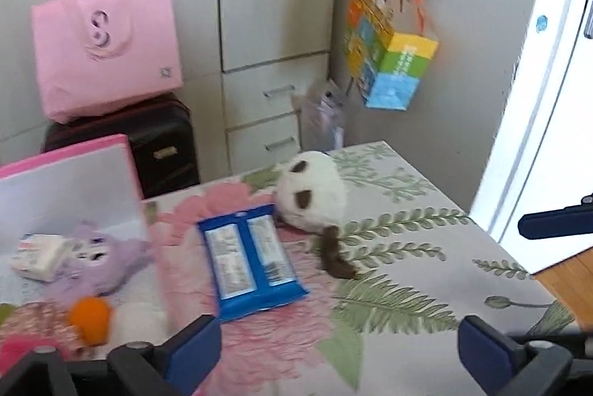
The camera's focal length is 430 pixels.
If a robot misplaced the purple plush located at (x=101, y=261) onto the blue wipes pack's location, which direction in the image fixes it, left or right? left
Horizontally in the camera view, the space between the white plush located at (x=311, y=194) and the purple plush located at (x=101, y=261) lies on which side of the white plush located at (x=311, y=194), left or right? left
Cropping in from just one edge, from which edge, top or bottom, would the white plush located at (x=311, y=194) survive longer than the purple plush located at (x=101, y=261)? bottom
